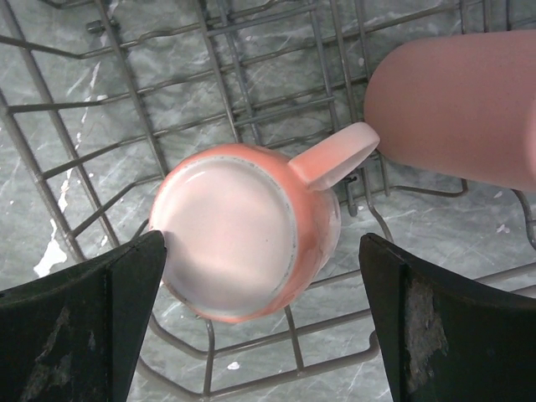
Which sideways direction, as seen in the image, moves the gripper away from the handle seen at (327,162)? Answer: left
In the camera view, which way is the pink mug seen at (246,215) from the handle seen at (327,162): left or right? Answer: left
